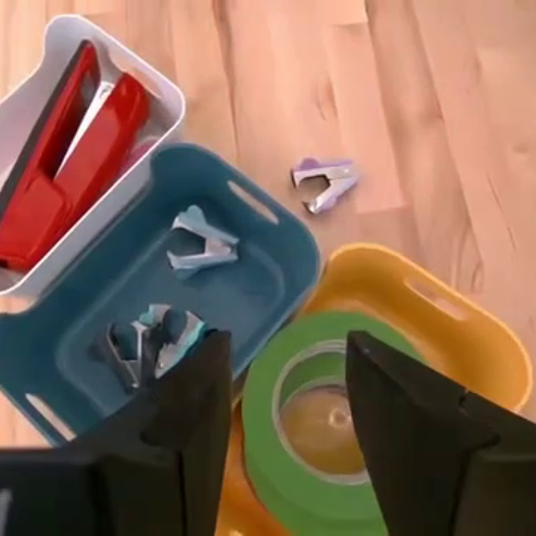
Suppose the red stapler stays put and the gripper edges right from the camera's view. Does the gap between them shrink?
No
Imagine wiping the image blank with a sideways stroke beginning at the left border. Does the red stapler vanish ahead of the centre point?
Yes
